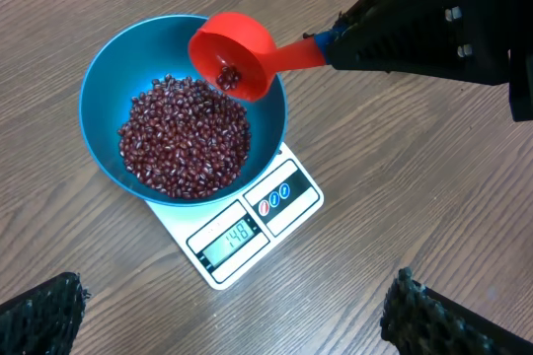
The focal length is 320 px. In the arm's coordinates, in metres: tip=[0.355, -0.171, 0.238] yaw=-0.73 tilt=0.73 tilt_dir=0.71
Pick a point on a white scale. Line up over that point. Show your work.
White scale: at (229, 231)
Going straight down, the gripper lands at: (212, 273)
Error right in the picture ≈ 0.016 m
Error up in the picture ≈ 0.041 m
Picture right, in the arm's axes = (cos(yaw), sin(yaw)) = (cos(-0.73), sin(-0.73)) = (0.745, -0.667)
Picture up, in the arm's axes = (-sin(yaw), cos(yaw)) = (0.667, 0.745)
Move = error right * picture right + error up * picture up = 0.016 * (0.745, -0.667) + 0.041 * (0.667, 0.745) = (0.039, 0.020) m
Target = tip + move = (0.355, -0.171) + (0.039, 0.020) = (0.394, -0.151) m
Length of the move = sqrt(0.039^2 + 0.020^2) = 0.044 m
Lined up already (within 0.02 m)? 0.044 >= 0.02, so no
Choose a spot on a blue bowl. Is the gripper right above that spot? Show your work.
Blue bowl: at (145, 53)
Going straight down, the gripper lands at: (212, 273)
Error right in the picture ≈ -0.070 m
Error up in the picture ≈ 0.197 m
Picture right, in the arm's axes = (cos(yaw), sin(yaw)) = (cos(-0.73), sin(-0.73)) = (0.745, -0.667)
Picture up, in the arm's axes = (-sin(yaw), cos(yaw)) = (0.667, 0.745)
Move = error right * picture right + error up * picture up = -0.070 * (0.745, -0.667) + 0.197 * (0.667, 0.745) = (0.079, 0.193) m
Target = tip + move = (0.355, -0.171) + (0.079, 0.193) = (0.434, 0.022) m
Length of the move = sqrt(0.079^2 + 0.193^2) = 0.209 m
Lined up (within 0.02 m)? 0.209 >= 0.02, so no
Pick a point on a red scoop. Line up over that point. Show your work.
Red scoop: at (233, 40)
Going straight down, the gripper lands at: (212, 273)
Error right in the picture ≈ 0.004 m
Error up in the picture ≈ 0.146 m
Picture right, in the arm's axes = (cos(yaw), sin(yaw)) = (cos(-0.73), sin(-0.73)) = (0.745, -0.667)
Picture up, in the arm's axes = (-sin(yaw), cos(yaw)) = (0.667, 0.745)
Move = error right * picture right + error up * picture up = 0.004 * (0.745, -0.667) + 0.146 * (0.667, 0.745) = (0.100, 0.106) m
Target = tip + move = (0.355, -0.171) + (0.100, 0.106) = (0.455, -0.065) m
Length of the move = sqrt(0.100^2 + 0.106^2) = 0.146 m
Lined up already (within 0.02 m)? 0.146 >= 0.02, so no
